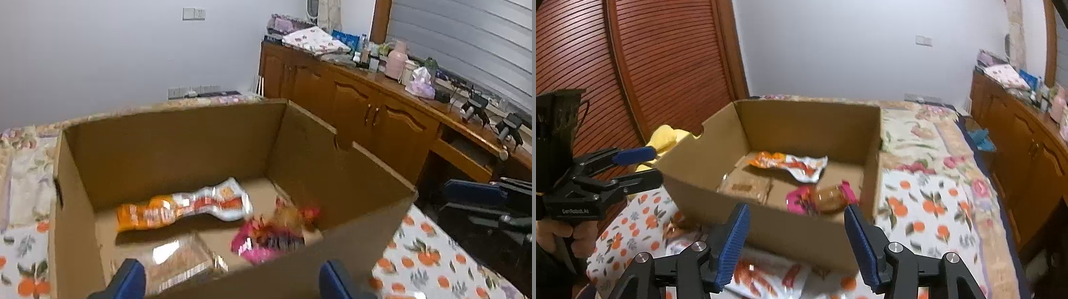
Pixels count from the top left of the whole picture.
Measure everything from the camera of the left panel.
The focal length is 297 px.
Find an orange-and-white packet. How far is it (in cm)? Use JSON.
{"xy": [184, 206], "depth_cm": 36.4}
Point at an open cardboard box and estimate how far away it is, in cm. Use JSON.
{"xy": [164, 151], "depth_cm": 36.7}
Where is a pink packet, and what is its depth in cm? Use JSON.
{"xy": [266, 238], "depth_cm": 34.0}
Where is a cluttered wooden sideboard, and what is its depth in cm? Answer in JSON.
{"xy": [381, 117], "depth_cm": 140.3}
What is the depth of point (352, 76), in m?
1.508
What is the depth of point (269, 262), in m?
0.174
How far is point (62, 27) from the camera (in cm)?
145.5
